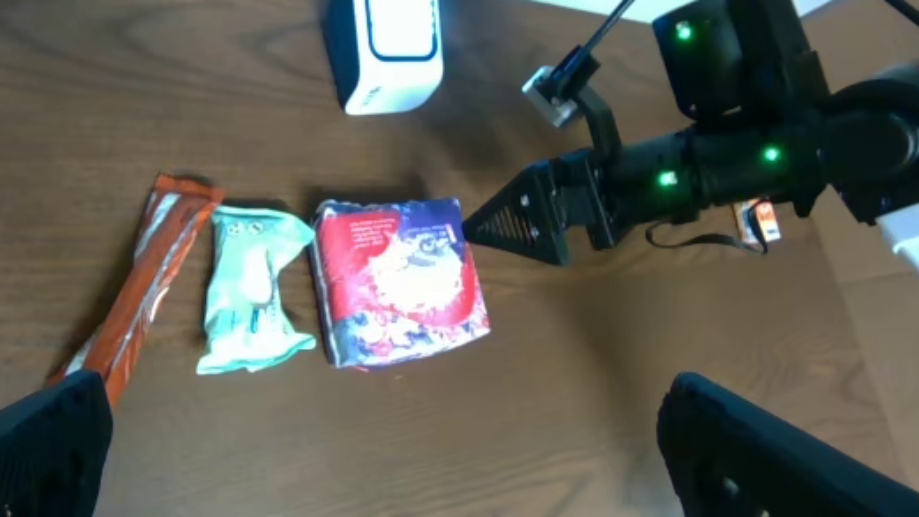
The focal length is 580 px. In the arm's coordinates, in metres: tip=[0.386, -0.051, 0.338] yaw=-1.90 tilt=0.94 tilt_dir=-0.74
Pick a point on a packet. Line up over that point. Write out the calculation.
Packet: pixel (263, 237)
Going straight down, the gripper lands at: (127, 418)
Offset right in the image ≈ 0.069 m
Offset up in the image ≈ 0.126 m
Image right, in the arm's axes = (cos(yaw), sin(yaw)) = (cos(-1.90), sin(-1.90)) = (-0.323, -0.946)
Image up, in the arm's axes = (-sin(yaw), cos(yaw)) = (0.946, -0.323)
Move = offset right × image right + offset up × image up = 0.069 × (-0.323, -0.946) + 0.126 × (0.946, -0.323) = (0.097, -0.106) m
Target = tip + move = (0.386, -0.051) + (0.097, -0.106) = (0.483, -0.157) m
Distance to move = √(0.097² + (-0.106)²) = 0.144 m
Lined up to begin with (within 0.02 m)? 0.144 ≥ 0.02, so no
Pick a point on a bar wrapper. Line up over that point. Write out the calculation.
Bar wrapper: pixel (401, 299)
Going straight down, the gripper lands at: (127, 418)
Offset right in the image ≈ 0.172 m
Offset up in the image ≈ 0.087 m
Image right, in the arm's axes = (cos(yaw), sin(yaw)) = (cos(-1.90), sin(-1.90)) = (-0.323, -0.946)
Image up, in the arm's axes = (-sin(yaw), cos(yaw)) = (0.946, -0.323)
Move = offset right × image right + offset up × image up = 0.172 × (-0.323, -0.946) + 0.087 × (0.946, -0.323) = (0.027, -0.191) m
Target = tip + move = (0.386, -0.051) + (0.027, -0.191) = (0.413, -0.242) m
Distance to move = √(0.027² + (-0.191)²) = 0.193 m
Lined up to begin with (within 0.02 m)? 0.193 ≥ 0.02, so no
